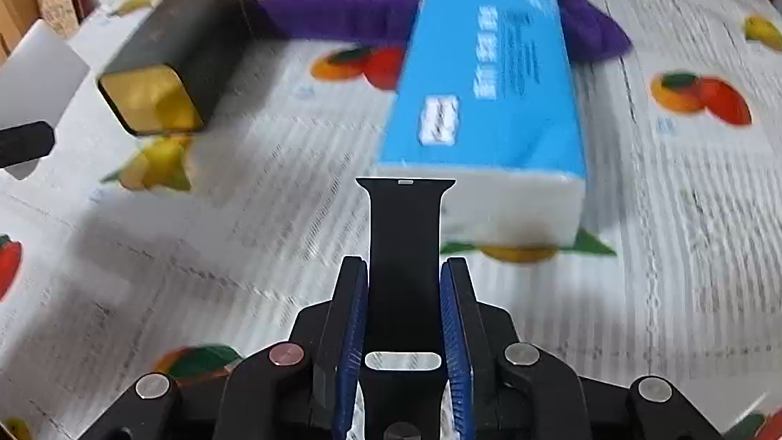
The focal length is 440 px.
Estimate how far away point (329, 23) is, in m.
0.33
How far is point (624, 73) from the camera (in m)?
0.28
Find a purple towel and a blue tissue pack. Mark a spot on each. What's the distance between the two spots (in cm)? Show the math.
Purple towel: pixel (381, 16), depth: about 31.7 cm
Blue tissue pack: pixel (484, 113), depth: about 18.7 cm
Difference in the image plane: about 10.1 cm
Depth difference = 31.7 - 18.7 = 13.0 cm
Total distance = sqrt(difference in the image plane^2 + depth difference^2) = sqrt(10.1^2 + 13.0^2) = 16.5 cm
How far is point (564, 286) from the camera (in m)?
0.19
